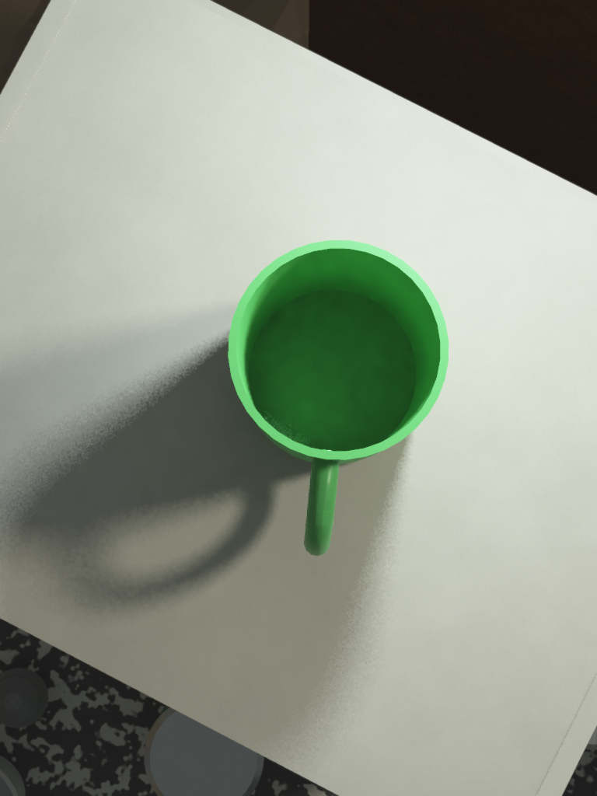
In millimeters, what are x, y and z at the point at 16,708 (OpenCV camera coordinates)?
(-187, 206, 949)

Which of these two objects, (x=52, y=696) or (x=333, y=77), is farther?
(x=52, y=696)

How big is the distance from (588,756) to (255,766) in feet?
0.826

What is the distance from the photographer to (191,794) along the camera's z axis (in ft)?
2.872

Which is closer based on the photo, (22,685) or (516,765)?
(516,765)

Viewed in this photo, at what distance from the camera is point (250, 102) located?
2.064 feet

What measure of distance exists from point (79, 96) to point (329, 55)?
0.946 m

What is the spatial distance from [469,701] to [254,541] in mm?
115

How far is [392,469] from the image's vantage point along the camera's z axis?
619 mm

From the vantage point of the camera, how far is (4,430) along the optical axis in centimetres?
62.1

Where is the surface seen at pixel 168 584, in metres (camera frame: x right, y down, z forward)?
(-0.056, 0.080, 0.616)

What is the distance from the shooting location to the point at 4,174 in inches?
24.70

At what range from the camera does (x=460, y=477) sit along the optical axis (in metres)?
0.619

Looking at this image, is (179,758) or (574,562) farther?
(179,758)

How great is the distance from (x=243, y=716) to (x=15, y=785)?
14.48 inches

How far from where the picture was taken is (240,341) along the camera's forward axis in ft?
1.748

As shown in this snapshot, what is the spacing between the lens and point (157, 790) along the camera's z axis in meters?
0.878

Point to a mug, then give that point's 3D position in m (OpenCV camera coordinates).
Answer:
(336, 360), at (0.017, -0.016, 0.618)
